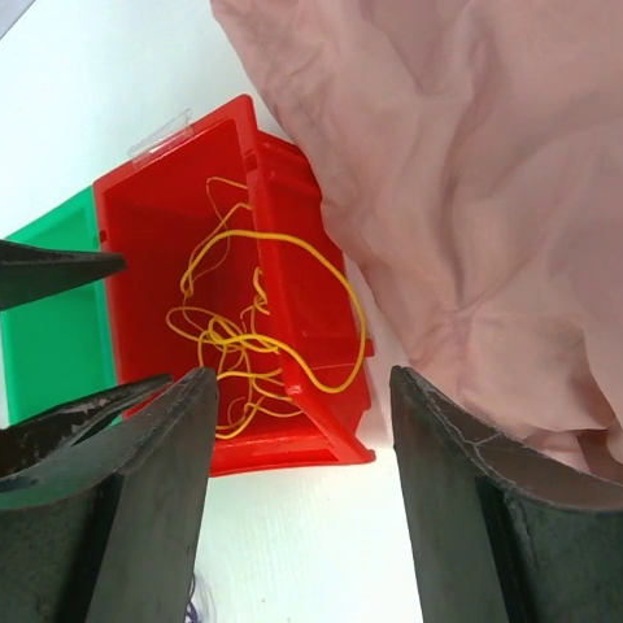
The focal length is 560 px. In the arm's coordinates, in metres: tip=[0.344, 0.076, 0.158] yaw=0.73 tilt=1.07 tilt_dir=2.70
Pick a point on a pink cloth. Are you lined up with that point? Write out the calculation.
Pink cloth: at (586, 156)
Where the gripper would land if lowered straight down: (459, 363)
Gap right in the picture ≈ 0.054 m
Gap up in the picture ≈ 0.080 m
Picture right, in the arm's axes = (cos(yaw), sin(yaw)) = (cos(0.73), sin(0.73)) = (0.745, 0.667)
Picture up, in the arm's axes = (-sin(yaw), cos(yaw)) = (-0.667, 0.745)
Move = gap right × picture right + gap up × picture up = 0.054 × (0.745, 0.667) + 0.080 × (-0.667, 0.745) = (-0.013, 0.096) m
New position = tip + move = (0.344, 0.076) + (-0.013, 0.096) = (0.331, 0.172) m
Length of the move = √((-0.013)² + 0.096²) = 0.097 m
Lined up (within 0.02 m)? 0.097 ≥ 0.02, so no
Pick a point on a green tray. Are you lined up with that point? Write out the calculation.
Green tray: at (55, 331)
Where the gripper would land if lowered straight down: (459, 363)
Gap right in the picture ≈ -0.300 m
Gap up in the picture ≈ 0.017 m
Picture right, in the arm's axes = (cos(yaw), sin(yaw)) = (cos(0.73), sin(0.73)) = (0.745, 0.667)
Picture up, in the arm's axes = (-sin(yaw), cos(yaw)) = (-0.667, 0.745)
Move = gap right × picture right + gap up × picture up = -0.300 × (0.745, 0.667) + 0.017 × (-0.667, 0.745) = (-0.235, -0.187) m
New position = tip + move = (0.344, 0.076) + (-0.235, -0.187) = (0.109, -0.111) m
Length of the move = √((-0.235)² + (-0.187)²) = 0.300 m
Lined up (within 0.02 m)? 0.300 ≥ 0.02, so no
